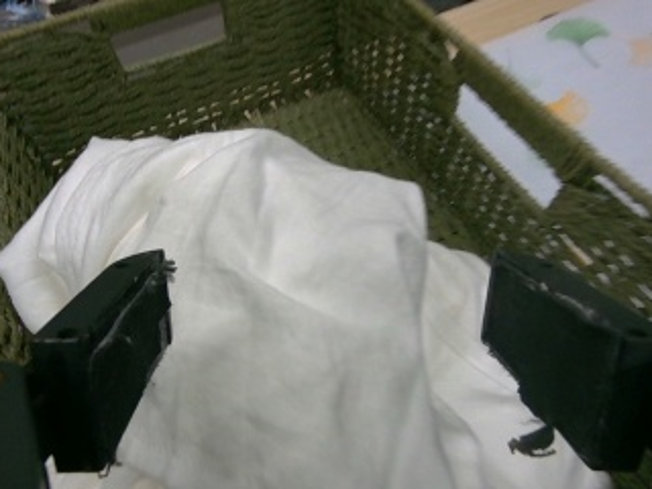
closer: the point at (604, 263) or the point at (569, 60) ... point at (604, 263)
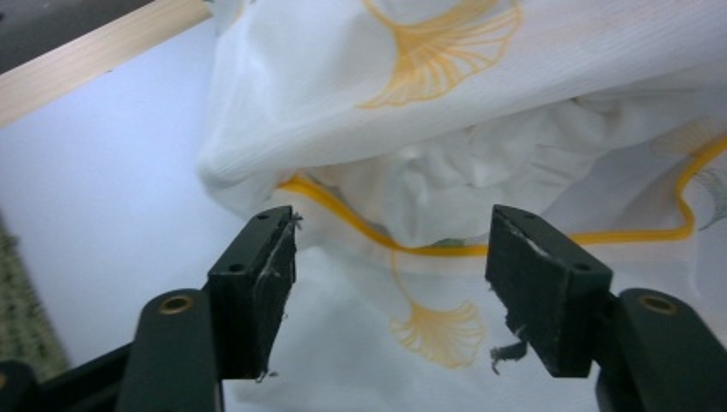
closer: the point at (78, 244) or the point at (696, 280) ... point at (696, 280)
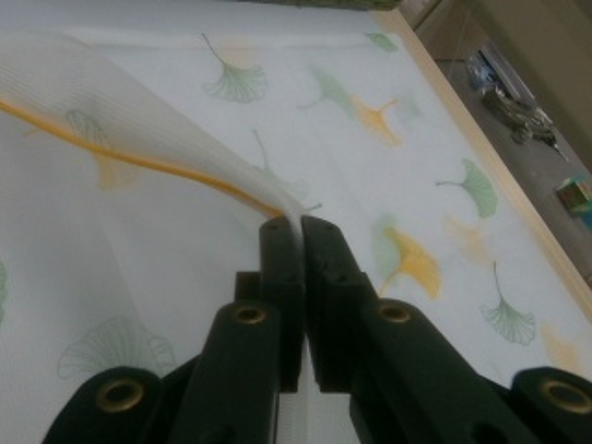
closer: the point at (433, 228) or the point at (567, 34) ... point at (433, 228)
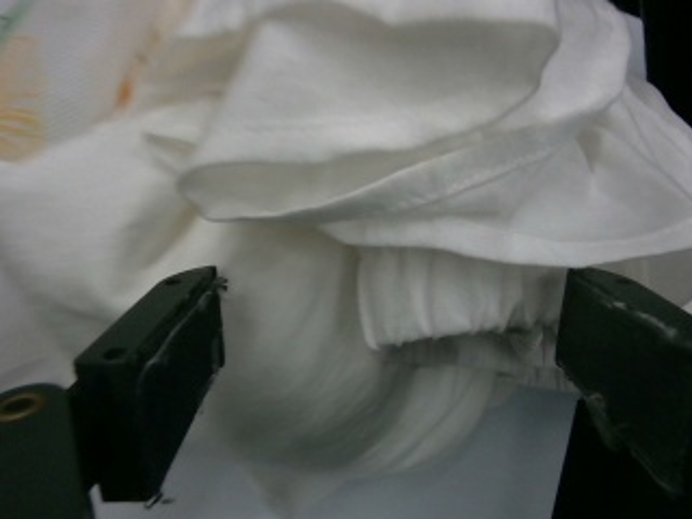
closer: the point at (288, 414) or the point at (472, 472) ... point at (288, 414)
